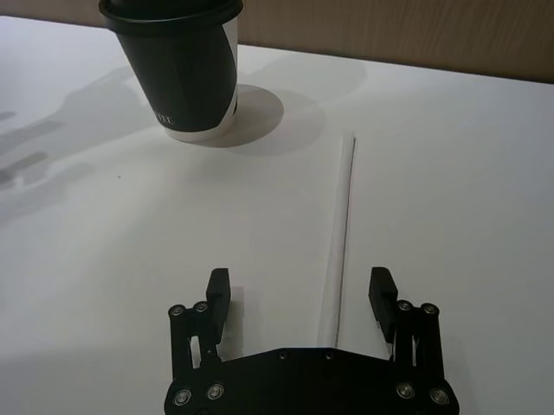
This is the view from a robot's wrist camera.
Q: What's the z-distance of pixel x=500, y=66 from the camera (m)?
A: 0.319 metres
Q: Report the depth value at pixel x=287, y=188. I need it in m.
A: 0.238 metres
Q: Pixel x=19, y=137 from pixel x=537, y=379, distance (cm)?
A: 38.3 centimetres
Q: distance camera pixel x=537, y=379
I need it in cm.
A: 15.6 centimetres
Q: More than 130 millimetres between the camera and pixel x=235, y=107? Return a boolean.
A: true
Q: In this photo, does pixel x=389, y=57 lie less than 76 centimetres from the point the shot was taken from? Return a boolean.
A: true
